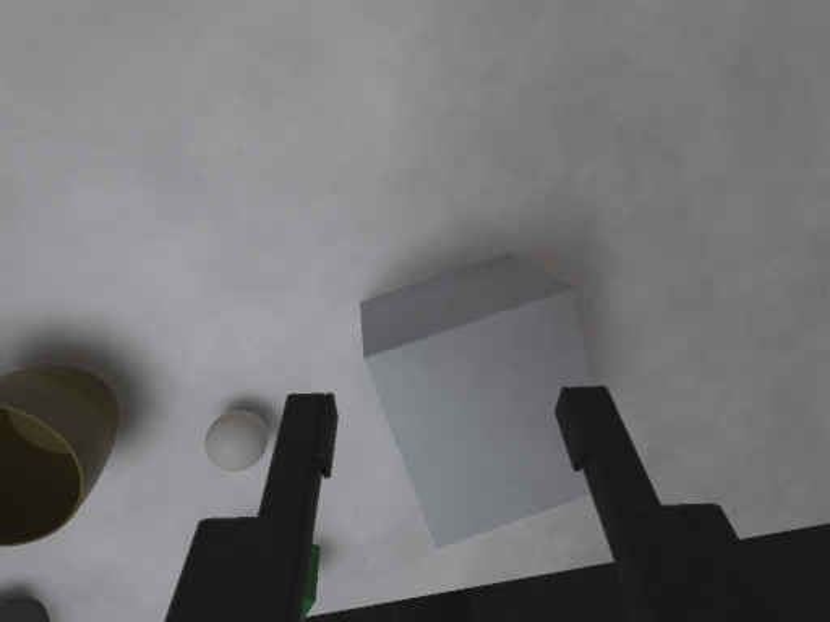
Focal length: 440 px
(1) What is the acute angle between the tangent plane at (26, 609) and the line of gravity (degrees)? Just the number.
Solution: 0
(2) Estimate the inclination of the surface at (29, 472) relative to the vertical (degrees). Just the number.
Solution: 16
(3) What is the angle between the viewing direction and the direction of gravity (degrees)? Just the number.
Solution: 20
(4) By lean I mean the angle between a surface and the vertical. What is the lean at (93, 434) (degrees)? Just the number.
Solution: 5
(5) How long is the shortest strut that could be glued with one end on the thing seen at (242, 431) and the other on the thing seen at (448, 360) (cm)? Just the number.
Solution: 8.9
